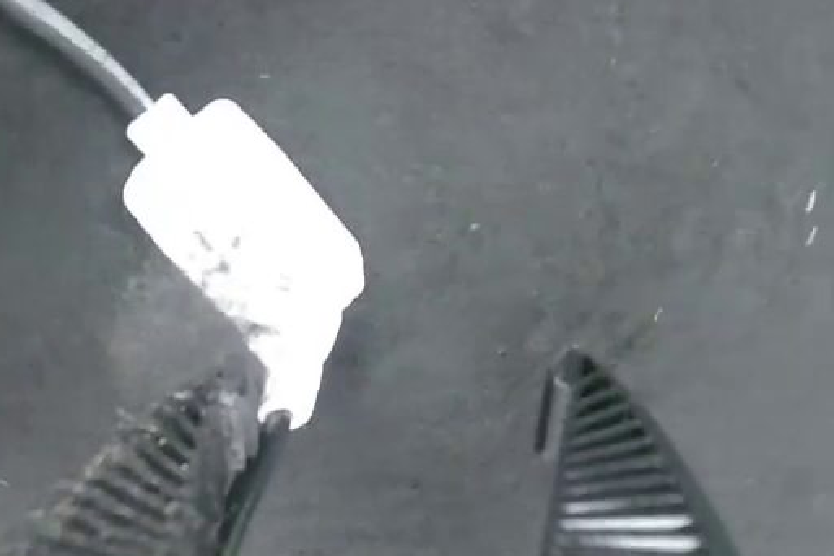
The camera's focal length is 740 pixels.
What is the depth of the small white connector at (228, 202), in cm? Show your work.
True size ≈ 7.4 cm
Edges: (161, 98), (327, 356)
Apparent size = √((327 − 161)² + (356 − 98)²) = 307 px
Depth = focal length × true size / apparent size = 740 × 7.4 / 307 = 17.8 cm
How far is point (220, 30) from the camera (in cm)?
15.4
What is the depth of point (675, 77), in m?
0.162
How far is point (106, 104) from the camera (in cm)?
15.9
